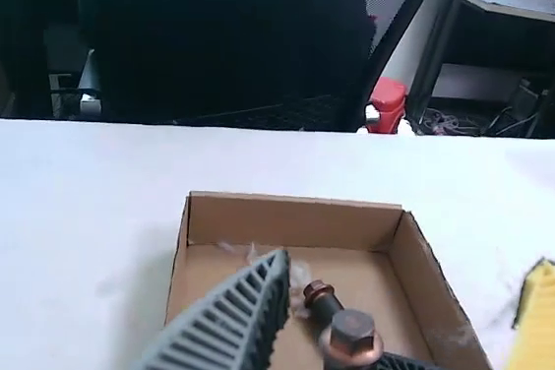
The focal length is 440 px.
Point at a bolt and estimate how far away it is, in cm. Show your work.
Location: (352, 326)
Edge pixels: (352, 310), (352, 354)
Size in pixels = 354 − 310 = 44 px
Actual size ≈ 1.4 cm
Distance = focal length × actual size / size in pixels = 440 × 1.4 / 44 = 14.0 cm
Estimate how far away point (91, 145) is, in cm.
38.8
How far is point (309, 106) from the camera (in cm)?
67.2
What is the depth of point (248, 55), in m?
0.586
